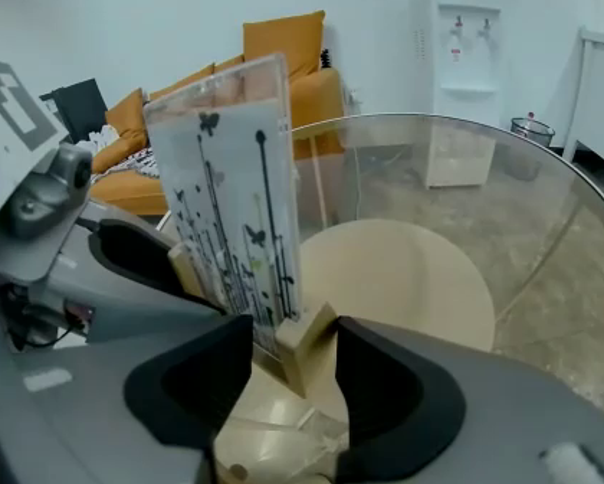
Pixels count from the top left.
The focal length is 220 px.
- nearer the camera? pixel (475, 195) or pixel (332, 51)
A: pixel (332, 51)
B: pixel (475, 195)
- B
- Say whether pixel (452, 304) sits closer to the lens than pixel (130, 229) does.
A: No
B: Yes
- A
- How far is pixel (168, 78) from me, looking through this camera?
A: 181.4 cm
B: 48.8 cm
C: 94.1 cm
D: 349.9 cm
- C
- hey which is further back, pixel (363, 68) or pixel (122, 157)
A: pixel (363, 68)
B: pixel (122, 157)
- B
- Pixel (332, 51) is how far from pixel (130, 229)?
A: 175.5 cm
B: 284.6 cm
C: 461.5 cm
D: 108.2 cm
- D
